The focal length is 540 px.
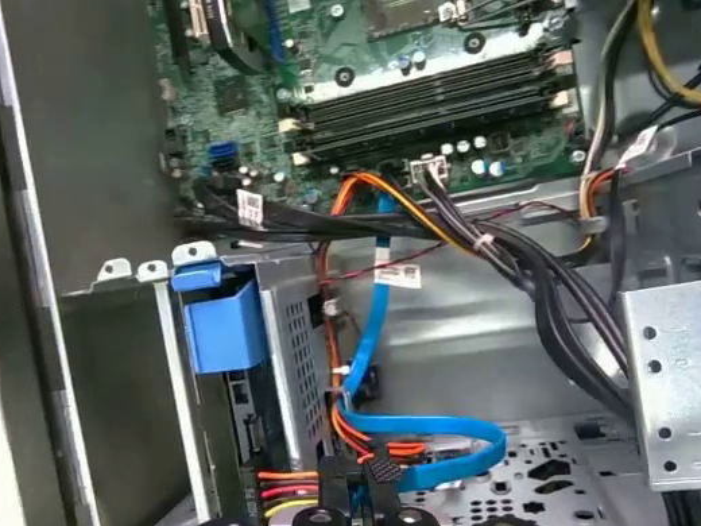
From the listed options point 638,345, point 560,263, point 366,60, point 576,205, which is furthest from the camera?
point 366,60

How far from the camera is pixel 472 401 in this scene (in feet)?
1.081

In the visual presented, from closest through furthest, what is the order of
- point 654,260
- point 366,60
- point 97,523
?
point 97,523 → point 654,260 → point 366,60

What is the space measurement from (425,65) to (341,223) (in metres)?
0.110

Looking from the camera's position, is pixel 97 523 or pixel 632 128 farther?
pixel 632 128

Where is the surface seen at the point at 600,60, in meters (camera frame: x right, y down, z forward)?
(0.130, -0.106, 0.287)

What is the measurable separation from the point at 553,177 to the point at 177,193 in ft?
0.700

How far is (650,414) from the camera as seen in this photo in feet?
0.519

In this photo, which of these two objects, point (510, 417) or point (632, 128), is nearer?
point (632, 128)

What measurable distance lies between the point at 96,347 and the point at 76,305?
0.020 meters

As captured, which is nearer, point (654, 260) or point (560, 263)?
point (654, 260)

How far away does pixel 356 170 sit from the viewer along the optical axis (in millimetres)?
307

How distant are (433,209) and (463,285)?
6.4 centimetres

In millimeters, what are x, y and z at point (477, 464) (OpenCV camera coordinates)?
(43, 68, 179)

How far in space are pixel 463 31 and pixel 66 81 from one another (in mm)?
204

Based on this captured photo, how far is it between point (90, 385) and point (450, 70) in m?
0.239

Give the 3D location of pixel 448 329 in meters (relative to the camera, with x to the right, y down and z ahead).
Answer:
(0.059, 0.041, 0.329)

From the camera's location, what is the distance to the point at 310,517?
0.112 m

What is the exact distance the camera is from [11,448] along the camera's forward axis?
18.8 centimetres

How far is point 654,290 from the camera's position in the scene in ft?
0.507

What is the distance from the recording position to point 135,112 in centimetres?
28.2

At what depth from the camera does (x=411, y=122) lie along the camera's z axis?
11.83 inches

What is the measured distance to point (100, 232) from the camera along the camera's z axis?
231 mm
